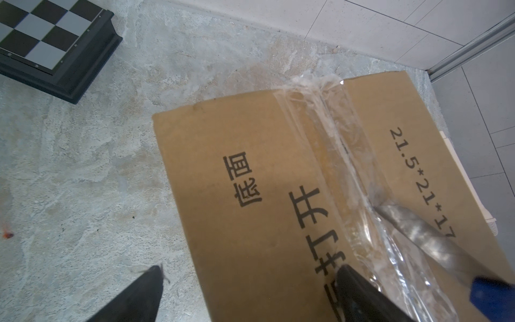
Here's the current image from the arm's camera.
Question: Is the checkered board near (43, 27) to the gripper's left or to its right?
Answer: Left, no doubt.

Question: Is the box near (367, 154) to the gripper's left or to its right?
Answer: Right, no doubt.

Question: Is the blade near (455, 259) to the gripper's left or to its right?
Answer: Right, no doubt.

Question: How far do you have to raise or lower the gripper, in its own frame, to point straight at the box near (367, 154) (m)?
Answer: You'd move 0.043 meters up.

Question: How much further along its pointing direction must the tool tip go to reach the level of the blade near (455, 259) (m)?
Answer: The blade near (455, 259) is 0.014 meters ahead.

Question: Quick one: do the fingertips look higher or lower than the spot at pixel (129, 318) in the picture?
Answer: In the picture, the fingertips appear higher than the spot at pixel (129, 318).

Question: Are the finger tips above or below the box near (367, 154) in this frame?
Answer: The finger tips appear below the box near (367, 154) in the frame.

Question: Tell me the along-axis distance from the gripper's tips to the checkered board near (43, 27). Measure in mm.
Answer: Roughly 212 millimeters.

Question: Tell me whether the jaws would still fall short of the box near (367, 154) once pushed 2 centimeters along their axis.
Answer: Yes

